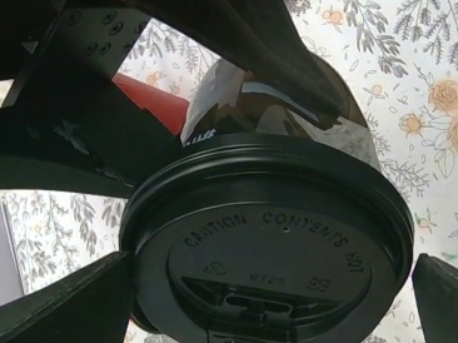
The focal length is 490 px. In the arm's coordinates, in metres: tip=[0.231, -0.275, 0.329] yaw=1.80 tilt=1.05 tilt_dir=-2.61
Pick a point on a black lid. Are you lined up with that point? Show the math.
Black lid: at (270, 240)
Where the gripper would land, going straight down: (274, 266)
Offset right in the picture ~ 0.009 m
Offset up in the picture ~ 0.007 m
Picture right, in the arm's axes = (cos(yaw), sin(yaw)) = (cos(1.80), sin(1.80)) = (-0.227, 0.974)
Picture up, in the arm's axes = (-sin(yaw), cos(yaw)) = (-0.974, -0.227)
Move = offset right * picture right + offset up * picture up = 0.009 * (-0.227, 0.974) + 0.007 * (-0.974, -0.227) = (-0.009, 0.007) m
Goal = tip + move = (0.231, -0.275) + (-0.009, 0.007) = (0.222, -0.268) m
Distance to move = sqrt((-0.009)**2 + 0.007**2) = 0.011 m
Lined up (within 0.02 m)? 0.011 < 0.02, so yes
